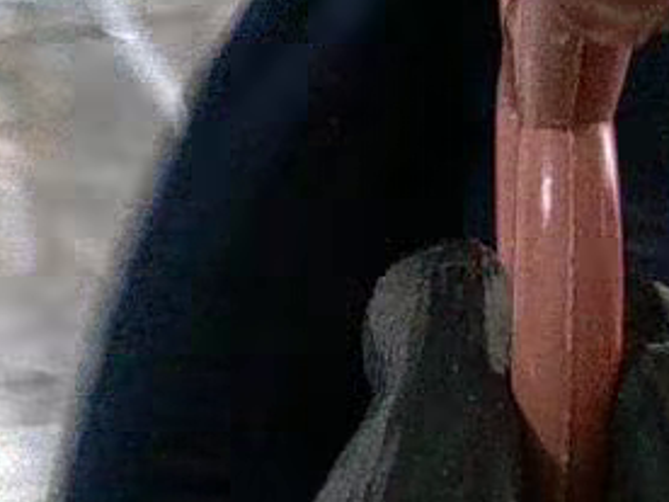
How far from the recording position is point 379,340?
85 mm

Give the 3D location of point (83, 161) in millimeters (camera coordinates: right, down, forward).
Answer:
(-248, -88, 1041)

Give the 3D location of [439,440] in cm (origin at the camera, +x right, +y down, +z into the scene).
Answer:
(0.7, 1.2, 6.4)

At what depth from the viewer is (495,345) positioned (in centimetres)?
7.3

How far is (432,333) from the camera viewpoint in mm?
75

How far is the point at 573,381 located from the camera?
0.068 meters

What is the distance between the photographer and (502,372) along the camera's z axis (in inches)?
2.77

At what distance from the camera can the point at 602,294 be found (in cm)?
7.0

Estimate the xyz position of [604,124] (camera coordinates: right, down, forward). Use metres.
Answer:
(0.021, -0.010, 0.075)

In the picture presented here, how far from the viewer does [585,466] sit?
6.7 centimetres

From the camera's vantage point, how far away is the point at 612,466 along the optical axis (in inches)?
2.64

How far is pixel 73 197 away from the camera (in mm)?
1014
